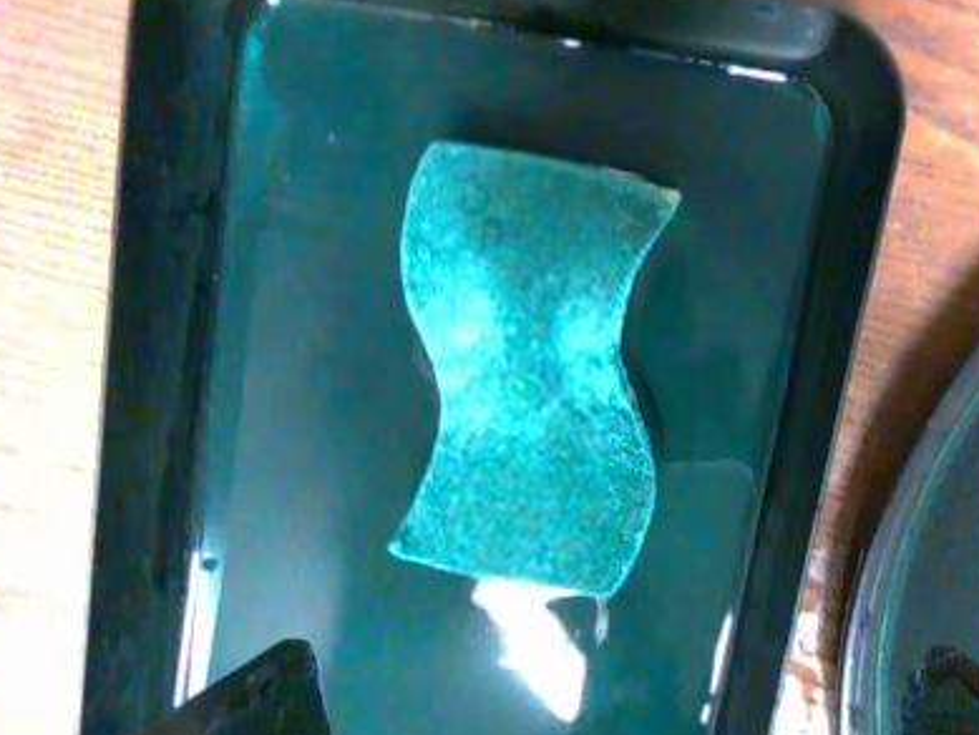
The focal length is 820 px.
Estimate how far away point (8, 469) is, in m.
0.26
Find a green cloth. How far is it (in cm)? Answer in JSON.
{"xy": [534, 376], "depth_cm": 22.1}
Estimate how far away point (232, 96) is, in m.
0.23
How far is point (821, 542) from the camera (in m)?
0.26
